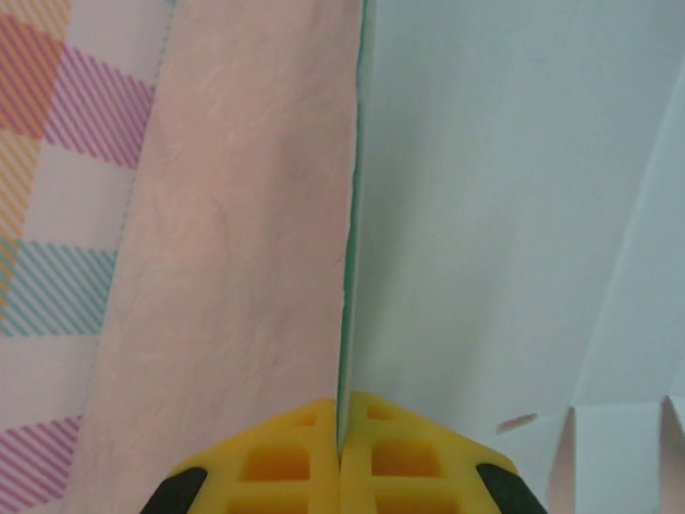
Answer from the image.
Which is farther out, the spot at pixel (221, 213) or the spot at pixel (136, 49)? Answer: spot at pixel (136, 49)
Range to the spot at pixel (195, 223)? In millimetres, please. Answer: 367
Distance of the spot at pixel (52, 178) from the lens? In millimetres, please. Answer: 375
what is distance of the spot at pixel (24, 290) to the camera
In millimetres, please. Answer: 373
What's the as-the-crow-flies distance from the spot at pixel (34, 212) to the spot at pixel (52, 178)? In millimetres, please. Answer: 35
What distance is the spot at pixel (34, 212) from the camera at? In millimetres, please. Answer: 368
